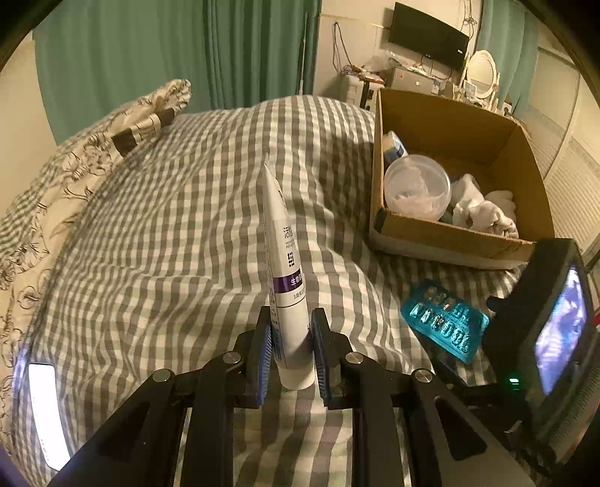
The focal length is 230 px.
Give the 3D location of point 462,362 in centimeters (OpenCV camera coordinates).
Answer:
(16.3, 10.1, 15.6)

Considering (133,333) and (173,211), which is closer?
(133,333)

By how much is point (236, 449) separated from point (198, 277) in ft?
0.50

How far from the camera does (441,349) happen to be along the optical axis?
173 millimetres

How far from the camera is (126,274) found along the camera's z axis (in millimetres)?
208

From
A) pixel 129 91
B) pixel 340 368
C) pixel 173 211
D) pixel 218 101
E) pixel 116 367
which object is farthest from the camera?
pixel 218 101

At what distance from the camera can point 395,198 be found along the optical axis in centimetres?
17.5

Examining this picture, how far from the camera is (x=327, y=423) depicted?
100 millimetres

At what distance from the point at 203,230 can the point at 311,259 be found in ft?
0.41

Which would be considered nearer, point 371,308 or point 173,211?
point 371,308

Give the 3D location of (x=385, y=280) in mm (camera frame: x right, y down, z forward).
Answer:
(91, 23, 209)

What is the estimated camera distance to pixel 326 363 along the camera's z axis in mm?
78

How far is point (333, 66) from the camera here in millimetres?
1354

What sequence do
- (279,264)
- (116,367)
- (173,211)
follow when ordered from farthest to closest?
(173,211)
(116,367)
(279,264)

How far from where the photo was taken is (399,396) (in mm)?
62

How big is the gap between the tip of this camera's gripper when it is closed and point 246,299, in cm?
4.7

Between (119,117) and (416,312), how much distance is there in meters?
0.55

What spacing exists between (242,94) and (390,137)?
6.416 feet

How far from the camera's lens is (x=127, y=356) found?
0.15 metres

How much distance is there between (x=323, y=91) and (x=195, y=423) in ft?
6.83

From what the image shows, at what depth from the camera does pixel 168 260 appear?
226 millimetres

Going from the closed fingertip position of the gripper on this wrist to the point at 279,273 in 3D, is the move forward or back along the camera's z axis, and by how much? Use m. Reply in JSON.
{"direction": "back", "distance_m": 0.035}

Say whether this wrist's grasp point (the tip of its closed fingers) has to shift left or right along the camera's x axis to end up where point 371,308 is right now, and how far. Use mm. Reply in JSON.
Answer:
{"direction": "right", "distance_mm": 64}

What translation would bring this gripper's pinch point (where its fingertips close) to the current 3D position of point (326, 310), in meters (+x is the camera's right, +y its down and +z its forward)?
(0.024, 0.001, 0.020)

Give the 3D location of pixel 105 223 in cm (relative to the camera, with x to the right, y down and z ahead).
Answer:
(-28.1, -4.9, 26.3)

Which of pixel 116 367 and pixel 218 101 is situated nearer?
pixel 116 367

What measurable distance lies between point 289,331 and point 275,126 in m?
0.25
